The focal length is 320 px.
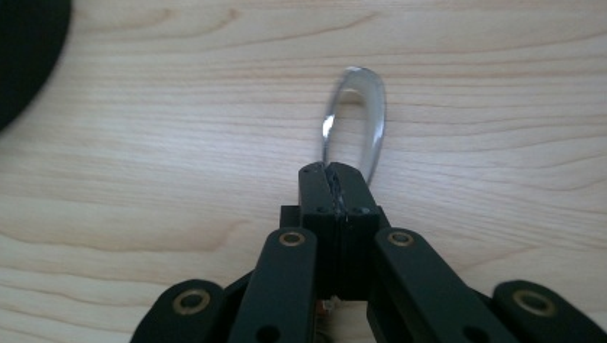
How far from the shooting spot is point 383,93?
0.433ft

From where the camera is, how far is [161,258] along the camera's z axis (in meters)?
0.128

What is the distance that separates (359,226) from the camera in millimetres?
77

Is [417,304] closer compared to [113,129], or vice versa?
[417,304]

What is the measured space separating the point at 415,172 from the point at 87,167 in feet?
0.466

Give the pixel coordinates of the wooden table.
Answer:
(141, 144)

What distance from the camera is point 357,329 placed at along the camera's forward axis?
10.7 cm

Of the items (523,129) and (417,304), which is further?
(523,129)

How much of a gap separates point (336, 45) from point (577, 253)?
122 mm

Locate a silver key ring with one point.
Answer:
(355, 119)

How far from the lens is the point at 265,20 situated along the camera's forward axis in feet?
0.477

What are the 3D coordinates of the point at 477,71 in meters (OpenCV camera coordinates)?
(0.072, -0.041, 0.130)

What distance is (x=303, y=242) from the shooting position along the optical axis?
7.1 cm

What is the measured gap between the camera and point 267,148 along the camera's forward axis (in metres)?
0.133

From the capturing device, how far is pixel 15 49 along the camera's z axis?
0.440ft

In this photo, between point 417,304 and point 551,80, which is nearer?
point 417,304

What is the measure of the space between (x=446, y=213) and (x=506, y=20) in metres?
0.087

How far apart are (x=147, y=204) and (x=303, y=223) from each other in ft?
0.284

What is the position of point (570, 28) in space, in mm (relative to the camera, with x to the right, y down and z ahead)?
(110, -59, 129)
